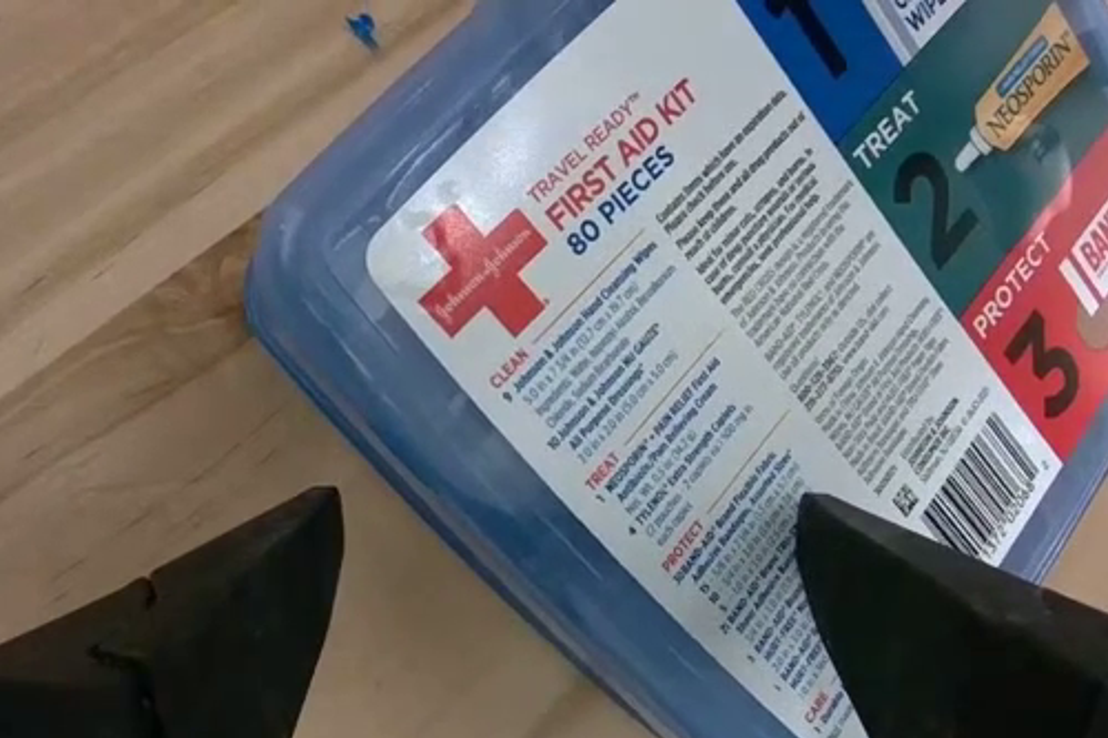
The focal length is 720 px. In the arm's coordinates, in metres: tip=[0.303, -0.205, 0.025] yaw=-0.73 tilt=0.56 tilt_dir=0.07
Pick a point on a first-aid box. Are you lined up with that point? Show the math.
First-aid box: at (732, 380)
Spot straight below the gripper: (581, 530)
Error right in the image ≈ 0.017 m
Error up in the image ≈ 0.022 m
Image right, in the arm's axes = (cos(yaw), sin(yaw)) = (cos(-0.73), sin(-0.73)) = (0.745, -0.667)
Image up, in the arm's axes = (-sin(yaw), cos(yaw)) = (0.667, 0.745)
Move = error right × image right + error up × image up = 0.017 × (0.745, -0.667) + 0.022 × (0.667, 0.745) = (0.027, 0.005) m
New position = tip + move = (0.303, -0.205) + (0.027, 0.005) = (0.330, -0.200) m
Distance to move = √(0.027² + 0.005²) = 0.027 m
Lined up (within 0.02 m)? 0.027 ≥ 0.02, so no
